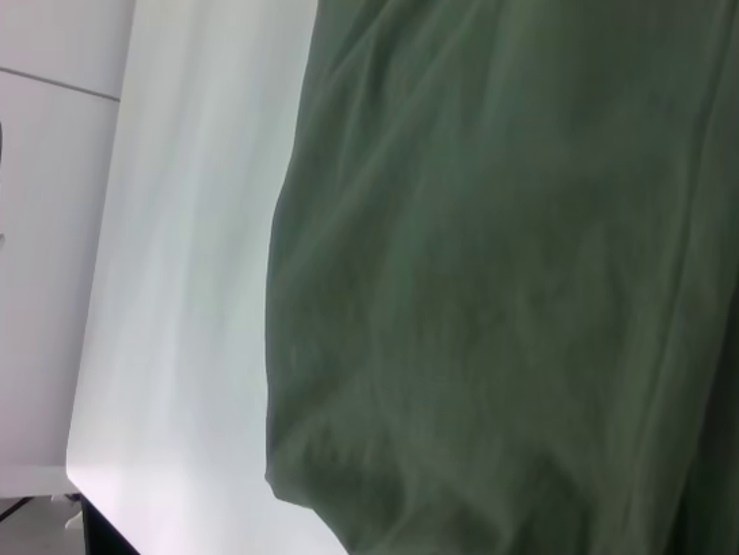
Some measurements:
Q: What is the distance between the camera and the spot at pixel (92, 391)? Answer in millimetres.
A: Approximately 788 mm
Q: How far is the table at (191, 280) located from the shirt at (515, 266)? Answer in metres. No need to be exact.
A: Approximately 0.38 m
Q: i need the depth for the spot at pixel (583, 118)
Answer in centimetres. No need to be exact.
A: Approximately 23 cm
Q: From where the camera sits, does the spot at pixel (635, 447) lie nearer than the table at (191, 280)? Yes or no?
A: Yes
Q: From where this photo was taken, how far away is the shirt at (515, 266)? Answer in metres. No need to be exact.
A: Approximately 0.24 m
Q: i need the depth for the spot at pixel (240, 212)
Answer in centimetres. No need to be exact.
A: Approximately 52 cm
